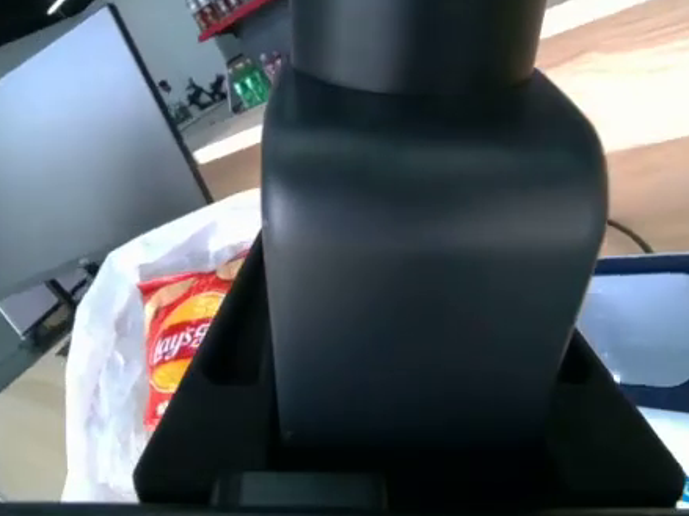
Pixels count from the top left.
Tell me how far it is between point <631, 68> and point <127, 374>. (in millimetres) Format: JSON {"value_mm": 522}
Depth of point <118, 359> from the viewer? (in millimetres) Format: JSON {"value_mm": 420}
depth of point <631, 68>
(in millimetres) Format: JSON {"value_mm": 472}
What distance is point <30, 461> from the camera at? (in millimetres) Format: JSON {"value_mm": 586}
